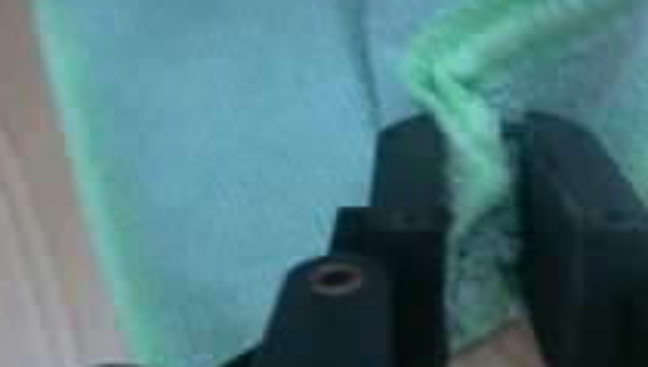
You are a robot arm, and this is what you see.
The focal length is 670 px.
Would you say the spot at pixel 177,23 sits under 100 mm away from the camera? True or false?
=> False
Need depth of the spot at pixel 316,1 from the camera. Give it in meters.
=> 0.154 m
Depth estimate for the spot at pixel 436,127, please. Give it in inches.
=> 3.8 in
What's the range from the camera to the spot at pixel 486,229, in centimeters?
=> 9.1 cm
